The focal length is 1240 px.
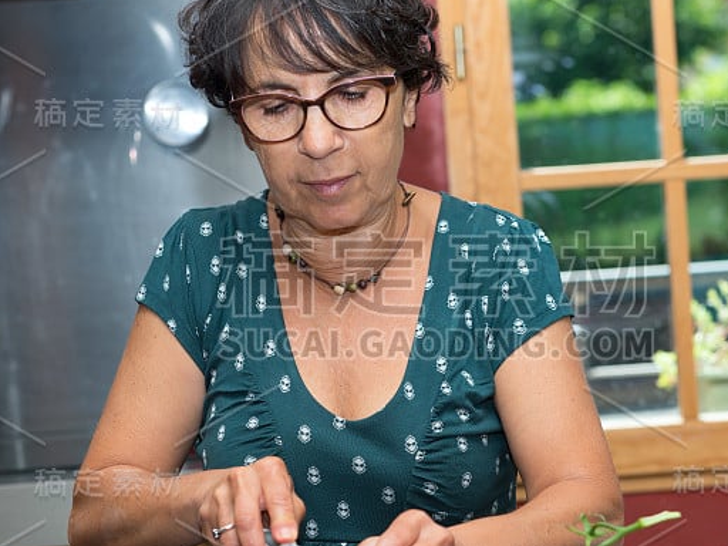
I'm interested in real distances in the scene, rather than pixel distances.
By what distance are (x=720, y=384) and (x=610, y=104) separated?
1.76 ft

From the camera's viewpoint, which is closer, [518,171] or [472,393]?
[472,393]

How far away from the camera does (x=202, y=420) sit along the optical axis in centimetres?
134

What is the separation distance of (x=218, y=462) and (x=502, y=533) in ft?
1.14

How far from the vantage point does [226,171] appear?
2.01 meters

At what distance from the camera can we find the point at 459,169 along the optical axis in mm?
2014

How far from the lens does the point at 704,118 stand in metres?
2.06

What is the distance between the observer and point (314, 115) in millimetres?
1177

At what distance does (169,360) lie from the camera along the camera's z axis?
1313 mm

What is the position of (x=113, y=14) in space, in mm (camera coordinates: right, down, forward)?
(-414, -427, 2079)

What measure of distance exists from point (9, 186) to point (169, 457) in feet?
3.19

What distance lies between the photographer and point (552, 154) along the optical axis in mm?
2092

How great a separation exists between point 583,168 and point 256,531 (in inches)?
47.5

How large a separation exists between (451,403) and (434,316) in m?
0.10

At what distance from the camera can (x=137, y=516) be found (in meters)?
1.18

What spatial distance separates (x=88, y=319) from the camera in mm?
2083

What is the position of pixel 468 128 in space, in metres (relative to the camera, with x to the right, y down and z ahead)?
(0.17, -0.24, 2.02)

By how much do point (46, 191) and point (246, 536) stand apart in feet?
3.99

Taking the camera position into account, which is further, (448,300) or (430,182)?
(430,182)

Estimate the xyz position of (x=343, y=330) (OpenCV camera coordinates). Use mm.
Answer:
(-22, 61, 1307)

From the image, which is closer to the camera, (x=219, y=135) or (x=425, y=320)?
(x=425, y=320)
